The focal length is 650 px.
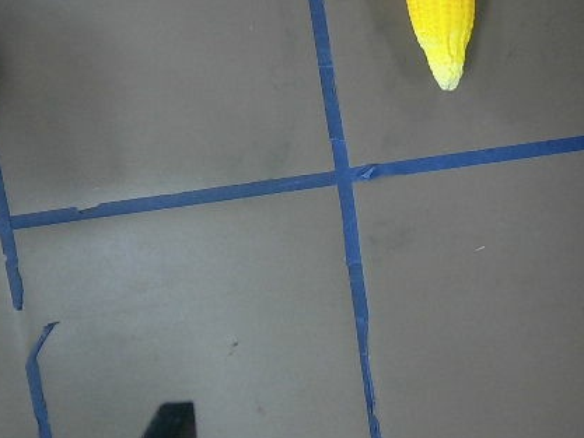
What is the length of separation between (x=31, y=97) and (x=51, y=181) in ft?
0.197

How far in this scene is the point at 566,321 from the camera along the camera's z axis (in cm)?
45.1

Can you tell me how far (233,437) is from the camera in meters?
0.495

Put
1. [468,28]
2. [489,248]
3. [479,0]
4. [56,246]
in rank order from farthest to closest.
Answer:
[56,246], [489,248], [479,0], [468,28]

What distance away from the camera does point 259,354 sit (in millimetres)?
481

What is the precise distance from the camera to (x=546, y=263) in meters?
0.445

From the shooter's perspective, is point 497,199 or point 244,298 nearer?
point 497,199

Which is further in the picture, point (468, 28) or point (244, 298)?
point (244, 298)

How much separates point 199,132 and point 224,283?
0.109 m

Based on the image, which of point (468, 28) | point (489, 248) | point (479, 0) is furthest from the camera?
point (489, 248)

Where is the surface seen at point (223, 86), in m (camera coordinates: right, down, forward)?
(-0.047, -0.092, 0.448)

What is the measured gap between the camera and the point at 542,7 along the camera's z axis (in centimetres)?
41.4

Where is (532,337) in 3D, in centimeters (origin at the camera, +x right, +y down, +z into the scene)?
(17.1, 8.5, 45.6)

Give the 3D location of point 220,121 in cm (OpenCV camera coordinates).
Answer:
(-4.9, -6.8, 45.2)

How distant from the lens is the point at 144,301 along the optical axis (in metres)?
0.483

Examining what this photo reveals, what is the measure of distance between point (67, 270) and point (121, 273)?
0.039 meters

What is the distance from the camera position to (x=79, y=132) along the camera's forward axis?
46.5 cm

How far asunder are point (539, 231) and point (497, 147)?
66 millimetres

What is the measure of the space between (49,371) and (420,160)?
1.026 ft

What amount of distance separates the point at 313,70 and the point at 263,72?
3.4 cm

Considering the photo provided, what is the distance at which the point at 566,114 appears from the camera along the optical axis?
1.394 feet

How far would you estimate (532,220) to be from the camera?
1.446 feet
